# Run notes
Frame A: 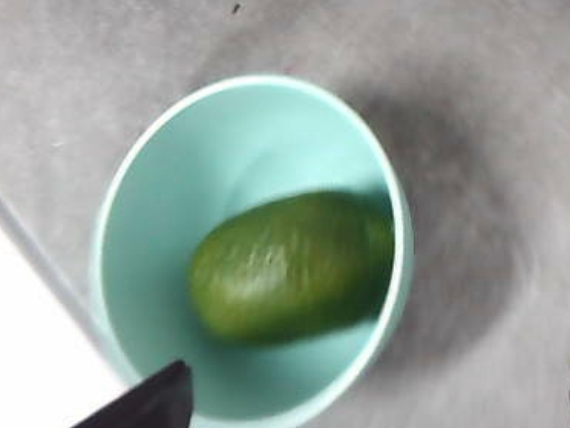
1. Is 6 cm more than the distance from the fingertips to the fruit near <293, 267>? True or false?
False
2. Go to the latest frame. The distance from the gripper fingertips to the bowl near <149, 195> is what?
About 17.0 cm
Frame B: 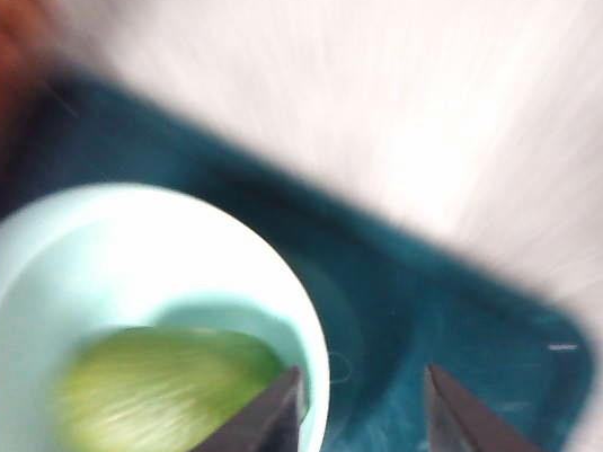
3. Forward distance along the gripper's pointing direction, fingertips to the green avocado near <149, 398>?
About 3.0 cm
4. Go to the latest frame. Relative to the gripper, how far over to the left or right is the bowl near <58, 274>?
Left 11.1 cm
